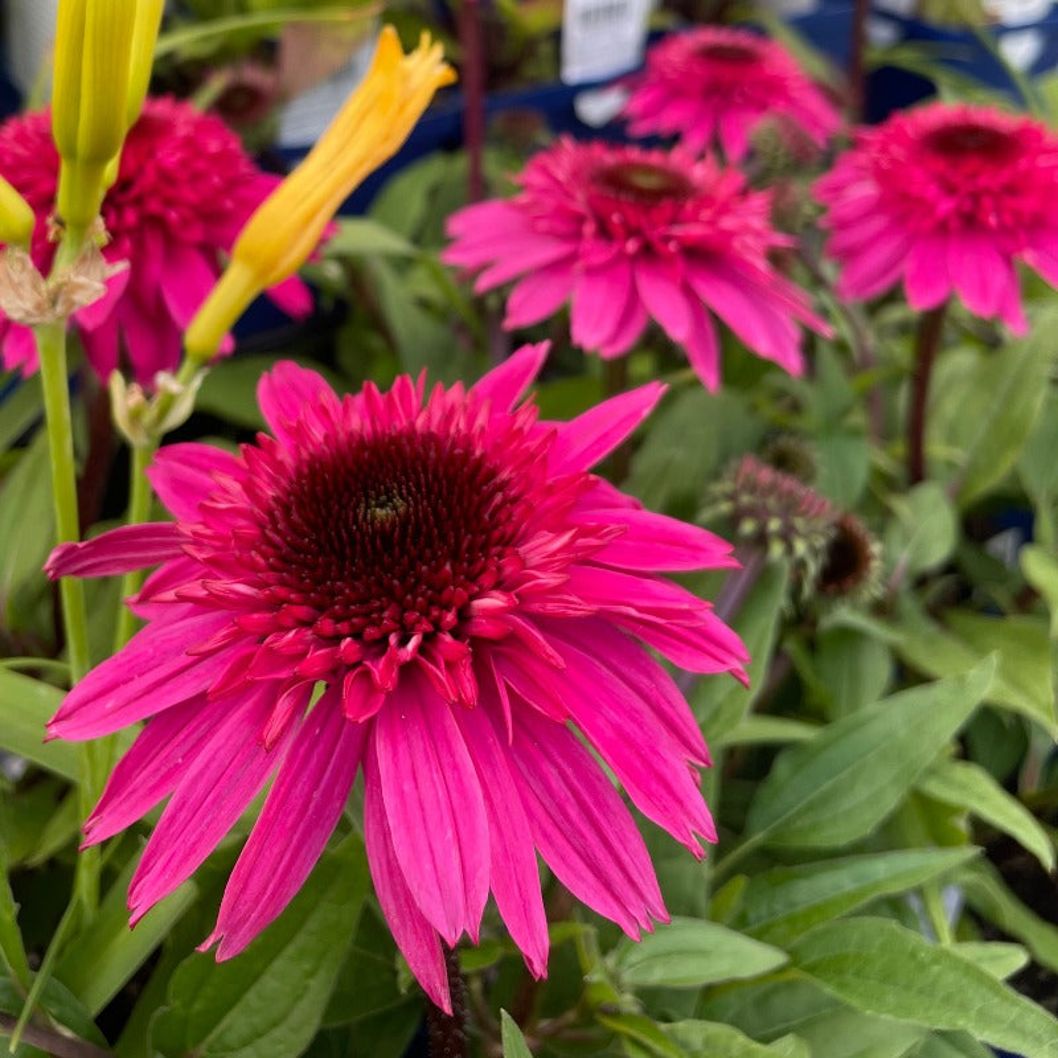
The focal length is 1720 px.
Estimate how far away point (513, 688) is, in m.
0.219
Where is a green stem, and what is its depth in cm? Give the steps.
Position in the image: (62, 482)
Edges: (49, 323), (78, 677)
Size in the image = sqrt((78 - 49)**2 + (677 - 323)**2) = 355 px
Real size ~ 4.8 cm
Depth = focal length * real size / size in the image = 1720 * 4.8 / 355 = 23.3 cm
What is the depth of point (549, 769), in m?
0.220
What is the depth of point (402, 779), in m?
0.211
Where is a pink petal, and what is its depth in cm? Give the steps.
Position in the image: (508, 835)
Edges: (482, 681), (537, 975)
Size in the image = sqrt((537 - 482)**2 + (975 - 681)**2) = 299 px
Real size ~ 3.7 cm
Depth = focal length * real size / size in the image = 1720 * 3.7 / 299 = 21.3 cm
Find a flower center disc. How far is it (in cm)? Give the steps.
Position in the image: (386, 537)
Edges: (262, 571), (519, 497)
Size in the image = sqrt((519 - 262)**2 + (571 - 497)**2) = 267 px
Real size ~ 3.6 cm
Depth = focal length * real size / size in the image = 1720 * 3.6 / 267 = 23.2 cm
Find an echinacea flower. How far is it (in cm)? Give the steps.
Position in the image: (409, 659)
Edges: (102, 664), (742, 675)
Size in the image = sqrt((742 - 102)**2 + (675 - 664)**2) = 640 px
Real size ~ 8.3 cm
Depth = focal length * real size / size in the image = 1720 * 8.3 / 640 = 22.3 cm
